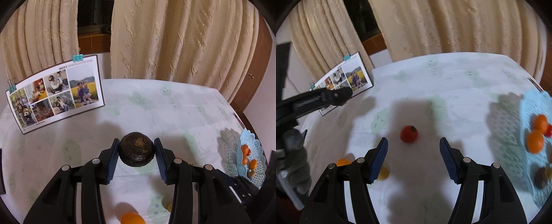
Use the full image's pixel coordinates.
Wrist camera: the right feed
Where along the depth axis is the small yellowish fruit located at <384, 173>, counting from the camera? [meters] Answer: I'd estimate 0.130 meters.
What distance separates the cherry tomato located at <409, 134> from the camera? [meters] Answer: About 0.156 meters.
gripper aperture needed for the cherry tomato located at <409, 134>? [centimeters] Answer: About 2.8 centimeters across.
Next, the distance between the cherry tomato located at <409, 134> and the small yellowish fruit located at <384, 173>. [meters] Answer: The distance is about 0.071 meters.
